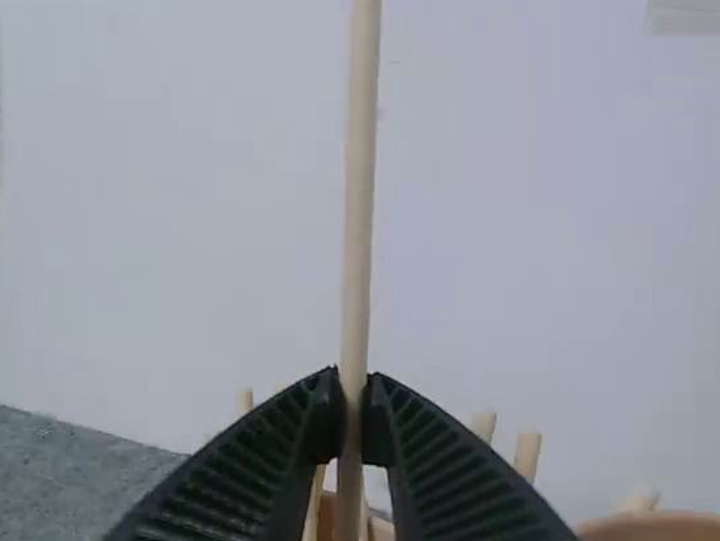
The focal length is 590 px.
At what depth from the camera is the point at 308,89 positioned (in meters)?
0.378

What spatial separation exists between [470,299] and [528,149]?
100mm

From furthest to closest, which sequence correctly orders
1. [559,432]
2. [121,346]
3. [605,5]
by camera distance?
1. [121,346]
2. [559,432]
3. [605,5]

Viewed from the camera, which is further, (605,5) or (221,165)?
(221,165)

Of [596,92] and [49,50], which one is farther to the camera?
[49,50]

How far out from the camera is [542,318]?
37.0 centimetres

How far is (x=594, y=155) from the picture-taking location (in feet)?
1.081

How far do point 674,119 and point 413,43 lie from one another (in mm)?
148

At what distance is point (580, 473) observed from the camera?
0.396m

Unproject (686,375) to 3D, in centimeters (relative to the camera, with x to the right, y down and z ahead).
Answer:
(19.6, 6.3, 35.6)

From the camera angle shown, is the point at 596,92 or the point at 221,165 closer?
the point at 596,92

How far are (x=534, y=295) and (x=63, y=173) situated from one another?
1.161ft

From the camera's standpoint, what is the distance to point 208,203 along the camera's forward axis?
424mm

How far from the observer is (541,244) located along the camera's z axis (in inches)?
14.00

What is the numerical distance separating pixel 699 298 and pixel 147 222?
371 mm

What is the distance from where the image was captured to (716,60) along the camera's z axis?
297mm

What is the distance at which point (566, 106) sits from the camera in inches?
12.83

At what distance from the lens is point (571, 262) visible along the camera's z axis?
353 mm

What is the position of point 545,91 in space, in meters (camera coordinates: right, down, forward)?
(0.103, -0.099, 0.326)

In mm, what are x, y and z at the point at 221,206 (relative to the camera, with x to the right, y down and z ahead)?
(-98, -45, 422)

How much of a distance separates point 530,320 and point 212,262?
228mm

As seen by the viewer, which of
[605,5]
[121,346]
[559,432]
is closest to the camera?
[605,5]

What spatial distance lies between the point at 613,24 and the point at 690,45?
0.130 ft
